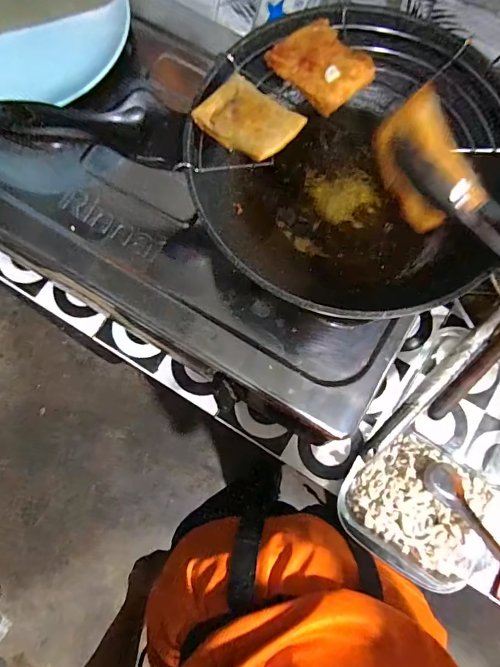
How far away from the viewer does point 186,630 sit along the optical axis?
382 mm

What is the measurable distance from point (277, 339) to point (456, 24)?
391 millimetres

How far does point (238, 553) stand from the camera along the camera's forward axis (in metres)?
0.409

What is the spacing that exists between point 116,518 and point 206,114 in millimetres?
1194

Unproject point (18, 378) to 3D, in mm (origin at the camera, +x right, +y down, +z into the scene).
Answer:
(-699, 137, 1264)

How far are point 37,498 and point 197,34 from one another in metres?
1.249

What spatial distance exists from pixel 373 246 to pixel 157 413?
0.999 metres

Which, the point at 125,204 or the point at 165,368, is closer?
the point at 125,204

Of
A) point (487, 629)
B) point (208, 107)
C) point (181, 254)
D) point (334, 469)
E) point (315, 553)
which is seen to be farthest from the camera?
point (487, 629)

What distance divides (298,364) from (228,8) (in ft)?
1.749

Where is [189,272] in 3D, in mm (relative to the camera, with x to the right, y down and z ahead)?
(-66, -68, 463)

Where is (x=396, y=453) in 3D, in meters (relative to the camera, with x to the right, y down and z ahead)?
(0.180, 0.147, 0.513)

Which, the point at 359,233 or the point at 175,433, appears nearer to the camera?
the point at 359,233

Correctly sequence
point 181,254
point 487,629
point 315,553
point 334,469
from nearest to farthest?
point 315,553 → point 181,254 → point 334,469 → point 487,629

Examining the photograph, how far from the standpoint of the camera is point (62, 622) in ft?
3.836

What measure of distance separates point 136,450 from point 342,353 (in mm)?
991

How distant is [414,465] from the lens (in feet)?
1.645

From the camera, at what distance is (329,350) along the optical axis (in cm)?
45.0

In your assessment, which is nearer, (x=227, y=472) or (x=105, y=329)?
(x=105, y=329)

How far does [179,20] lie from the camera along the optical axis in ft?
2.243

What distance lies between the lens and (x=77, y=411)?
1.276 m

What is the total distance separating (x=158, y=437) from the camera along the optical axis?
1272mm

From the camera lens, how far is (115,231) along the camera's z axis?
472 millimetres
